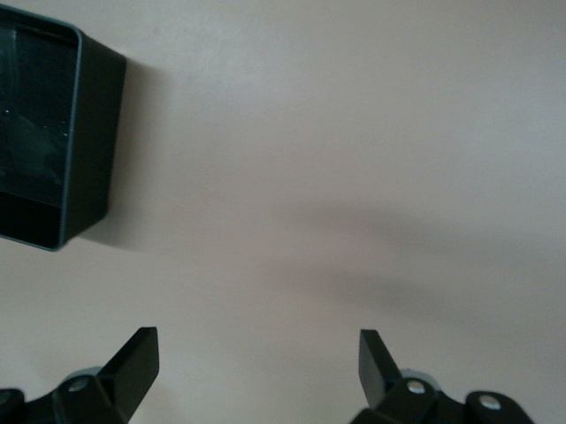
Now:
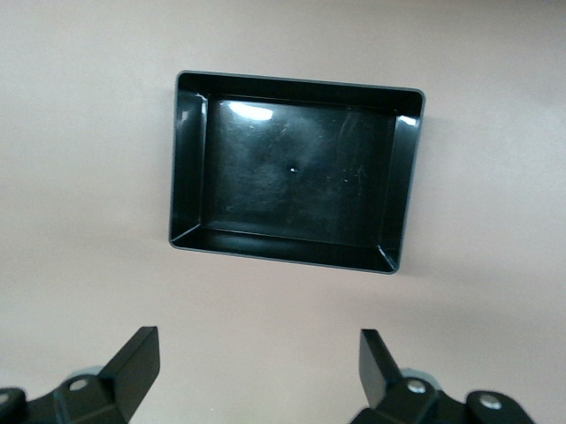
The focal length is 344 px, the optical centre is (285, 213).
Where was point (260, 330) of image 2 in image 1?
hidden
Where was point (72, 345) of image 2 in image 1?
hidden
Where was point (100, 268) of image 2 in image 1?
[193, 284]
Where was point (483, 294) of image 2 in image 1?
out of view
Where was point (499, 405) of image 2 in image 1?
on the gripper
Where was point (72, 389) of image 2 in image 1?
on the gripper
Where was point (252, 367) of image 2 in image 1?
hidden
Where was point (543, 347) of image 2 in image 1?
out of view
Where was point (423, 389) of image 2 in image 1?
on the gripper
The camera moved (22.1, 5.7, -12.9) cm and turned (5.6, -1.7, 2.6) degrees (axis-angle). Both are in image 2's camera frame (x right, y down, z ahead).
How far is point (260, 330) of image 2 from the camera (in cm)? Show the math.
Match in image 1: hidden, so can't triangulate
Estimated depth ≈ 59.9 cm
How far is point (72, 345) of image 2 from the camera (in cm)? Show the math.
Match in image 1: hidden, so can't triangulate
Estimated depth ≈ 64.2 cm
